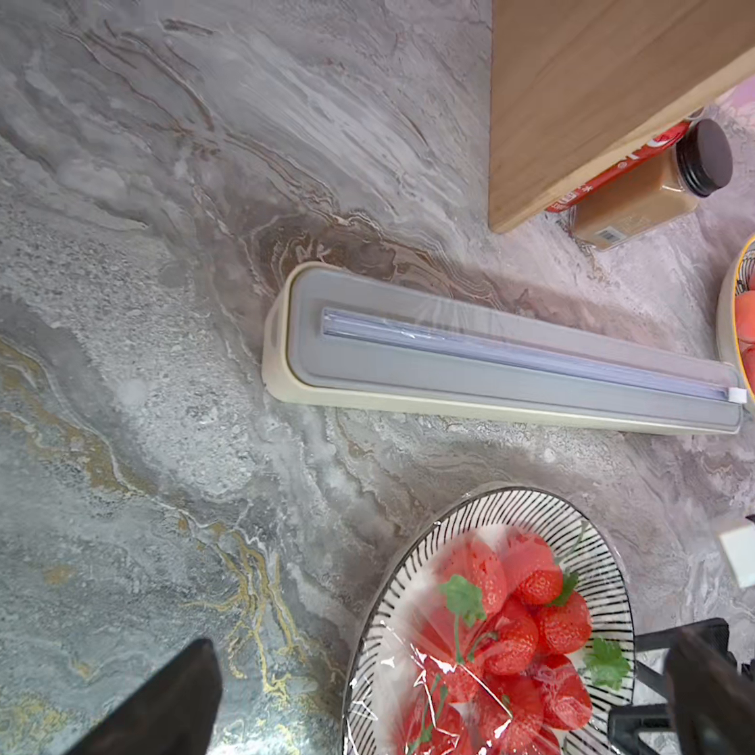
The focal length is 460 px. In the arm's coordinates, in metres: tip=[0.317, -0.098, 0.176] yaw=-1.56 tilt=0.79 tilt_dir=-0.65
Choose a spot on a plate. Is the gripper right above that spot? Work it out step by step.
Plate: at (401, 568)
Going straight down, the gripper lands at: (276, 541)
Offset right in the picture ≈ 0.060 m
Offset up in the picture ≈ -0.017 m
Picture right, in the arm's axes = (cos(yaw), sin(yaw)) = (cos(-1.56), sin(-1.56)) = (0.011, -1.000)
Picture up, in the arm's axes = (-sin(yaw), cos(yaw)) = (1.000, 0.011)
Move = offset right · picture right + offset up · picture up = 0.060 · (0.011, -1.000) + (-0.017) · (1.000, 0.011) = (-0.016, -0.060) m
Goal = tip + move = (0.317, -0.098) + (-0.016, -0.060) = (0.301, -0.158) m
Length of the move = √((-0.016)² + (-0.060)²) = 0.062 m
Lined up (within 0.02 m)? 0.062 ≥ 0.02, so no
